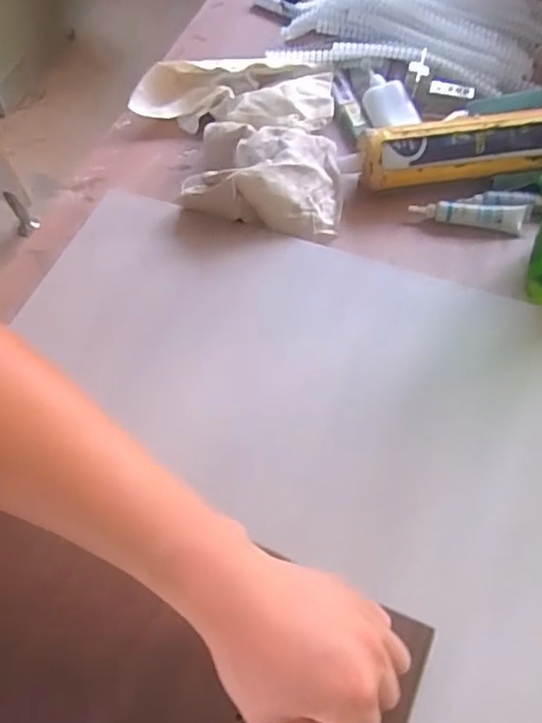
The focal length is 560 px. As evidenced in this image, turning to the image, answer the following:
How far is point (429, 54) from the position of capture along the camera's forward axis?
2.153ft

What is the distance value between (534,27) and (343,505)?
629 mm

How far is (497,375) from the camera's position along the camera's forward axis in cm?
45.4

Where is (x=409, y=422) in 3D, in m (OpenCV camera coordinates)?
(0.108, 0.048, 0.429)

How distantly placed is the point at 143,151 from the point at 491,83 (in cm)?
39.3

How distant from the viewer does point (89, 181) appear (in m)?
0.610

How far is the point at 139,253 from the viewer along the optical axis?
533mm

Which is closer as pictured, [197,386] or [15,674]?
[15,674]

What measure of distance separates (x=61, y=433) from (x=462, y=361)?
1.084 feet

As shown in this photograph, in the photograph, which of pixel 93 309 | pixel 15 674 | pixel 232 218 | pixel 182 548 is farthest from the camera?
pixel 232 218

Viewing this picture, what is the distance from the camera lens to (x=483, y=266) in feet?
1.774

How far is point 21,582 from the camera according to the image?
33.0 centimetres

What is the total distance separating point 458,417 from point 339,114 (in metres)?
0.387

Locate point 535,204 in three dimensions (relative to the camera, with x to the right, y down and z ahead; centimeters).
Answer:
(25.3, -14.7, 55.8)

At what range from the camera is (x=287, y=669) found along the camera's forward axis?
9.85 inches

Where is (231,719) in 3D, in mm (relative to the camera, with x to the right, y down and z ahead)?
(-22, 202, 291)

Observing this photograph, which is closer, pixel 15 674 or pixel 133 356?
pixel 15 674

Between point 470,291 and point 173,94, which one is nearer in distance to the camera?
point 470,291

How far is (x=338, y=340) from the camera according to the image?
0.469 meters

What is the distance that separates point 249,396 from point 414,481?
0.145 metres

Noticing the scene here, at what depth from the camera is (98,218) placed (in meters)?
0.554

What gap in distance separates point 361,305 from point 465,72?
1.181ft

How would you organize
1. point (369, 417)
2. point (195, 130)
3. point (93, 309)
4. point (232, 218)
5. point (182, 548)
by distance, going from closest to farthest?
point (182, 548) < point (369, 417) < point (93, 309) < point (232, 218) < point (195, 130)
